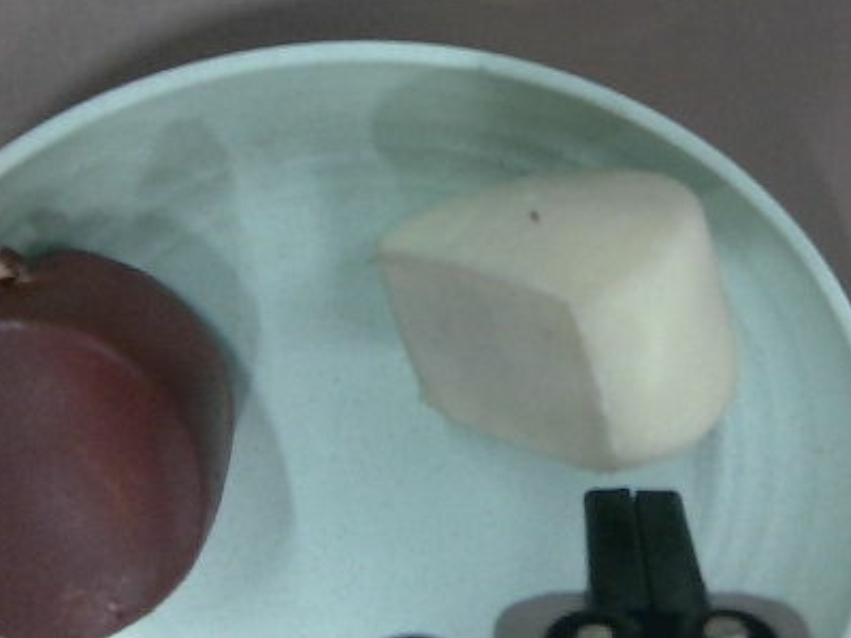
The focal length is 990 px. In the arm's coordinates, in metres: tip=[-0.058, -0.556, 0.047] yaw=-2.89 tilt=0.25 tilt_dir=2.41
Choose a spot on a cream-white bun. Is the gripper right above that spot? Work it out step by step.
Cream-white bun: pixel (557, 323)
Spot straight below the gripper: (580, 402)
Offset right in the image ≈ -0.010 m
Offset up in the image ≈ 0.038 m
Image right, in the arm's axes = (cos(yaw), sin(yaw)) = (cos(-2.89), sin(-2.89)) = (-0.969, -0.249)
Image up, in the arm's axes = (-sin(yaw), cos(yaw)) = (0.249, -0.969)
Move = offset right * image right + offset up * image up = -0.010 * (-0.969, -0.249) + 0.038 * (0.249, -0.969) = (0.019, -0.034) m
Target = tip + move = (-0.058, -0.556) + (0.019, -0.034) = (-0.039, -0.590) m
Distance to move = sqrt(0.019^2 + (-0.034)^2) = 0.039 m
Lined up (within 0.02 m)? 0.039 >= 0.02, so no
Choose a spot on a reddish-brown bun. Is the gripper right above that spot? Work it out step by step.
Reddish-brown bun: pixel (69, 474)
Spot straight below the gripper: (580, 402)
Offset right in the image ≈ -0.086 m
Offset up in the image ≈ 0.018 m (measured parallel to the ground, though from here the point appears below the landing spot)
Image right, in the arm's axes = (cos(yaw), sin(yaw)) = (cos(-2.89), sin(-2.89)) = (-0.969, -0.249)
Image up, in the arm's axes = (-sin(yaw), cos(yaw)) = (0.249, -0.969)
Move = offset right * image right + offset up * image up = -0.086 * (-0.969, -0.249) + 0.018 * (0.249, -0.969) = (0.088, 0.004) m
Target = tip + move = (-0.058, -0.556) + (0.088, 0.004) = (0.030, -0.552) m
Distance to move = sqrt(0.088^2 + 0.004^2) = 0.088 m
Lined up (within 0.02 m)? 0.088 >= 0.02, so no
